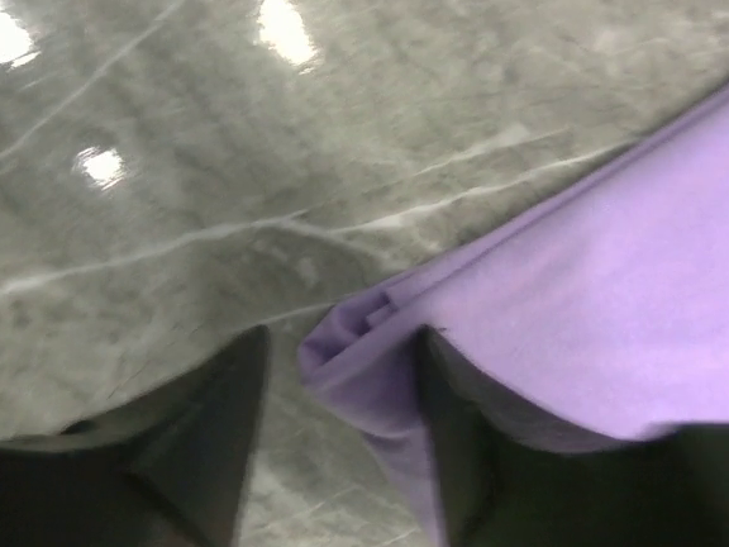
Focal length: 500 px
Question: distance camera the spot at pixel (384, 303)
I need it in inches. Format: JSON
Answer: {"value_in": 6.1}

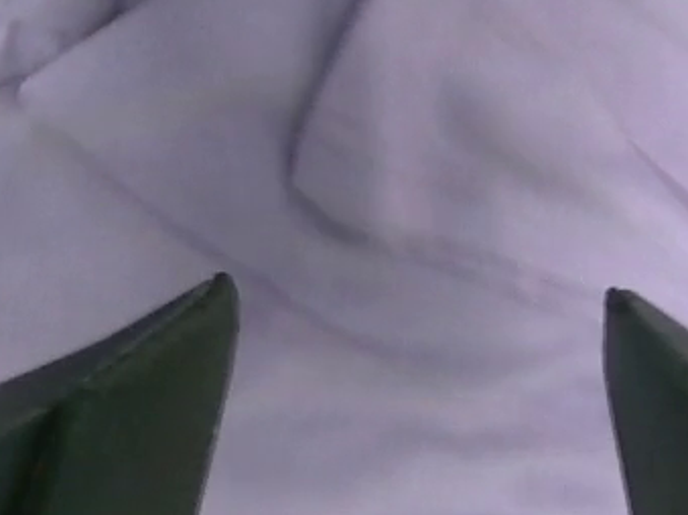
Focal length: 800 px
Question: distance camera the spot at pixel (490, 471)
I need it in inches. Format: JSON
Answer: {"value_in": 10.2}

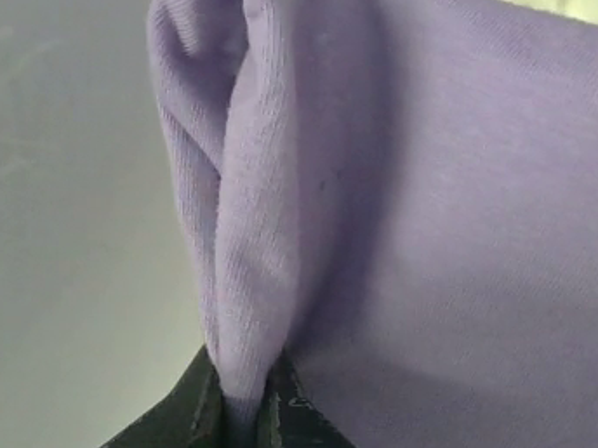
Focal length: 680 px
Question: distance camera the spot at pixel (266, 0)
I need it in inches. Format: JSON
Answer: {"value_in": 4.8}

